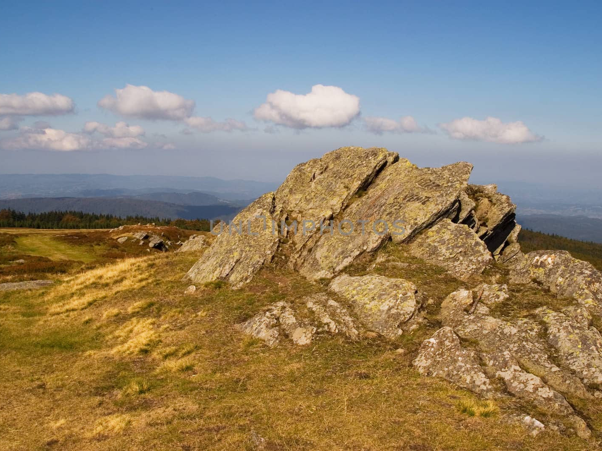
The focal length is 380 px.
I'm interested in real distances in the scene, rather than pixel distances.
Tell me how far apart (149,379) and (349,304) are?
1112 cm

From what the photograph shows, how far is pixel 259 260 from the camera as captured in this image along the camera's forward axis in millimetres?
29261

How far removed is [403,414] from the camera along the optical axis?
44.4ft

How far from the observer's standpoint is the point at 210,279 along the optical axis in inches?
1134

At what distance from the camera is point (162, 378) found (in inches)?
700

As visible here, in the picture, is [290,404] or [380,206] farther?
[380,206]

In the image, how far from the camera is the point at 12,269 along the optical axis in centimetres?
4245

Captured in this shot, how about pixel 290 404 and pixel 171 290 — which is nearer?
pixel 290 404

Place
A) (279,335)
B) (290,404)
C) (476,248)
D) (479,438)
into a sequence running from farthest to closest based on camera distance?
(476,248), (279,335), (290,404), (479,438)

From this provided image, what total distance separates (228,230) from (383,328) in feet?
60.6

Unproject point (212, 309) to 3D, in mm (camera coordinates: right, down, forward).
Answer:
(-5720, 5436, 24653)

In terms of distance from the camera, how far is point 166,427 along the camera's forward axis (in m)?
13.6

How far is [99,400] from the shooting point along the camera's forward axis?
16.2 m

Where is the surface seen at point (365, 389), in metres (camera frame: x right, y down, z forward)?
(2.60, 6.58, 15.28)

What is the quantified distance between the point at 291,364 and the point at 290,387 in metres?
1.90

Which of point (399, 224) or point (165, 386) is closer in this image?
point (165, 386)

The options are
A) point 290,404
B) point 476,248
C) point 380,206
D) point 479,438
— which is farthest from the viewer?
point 380,206

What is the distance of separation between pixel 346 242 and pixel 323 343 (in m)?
10.6

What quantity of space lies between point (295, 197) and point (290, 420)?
81.2 ft

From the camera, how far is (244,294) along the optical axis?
26.1m

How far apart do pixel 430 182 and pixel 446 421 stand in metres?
21.1

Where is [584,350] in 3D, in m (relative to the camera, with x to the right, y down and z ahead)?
(11.95, 5.27, 15.94)

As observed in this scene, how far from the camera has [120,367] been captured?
63.6 feet
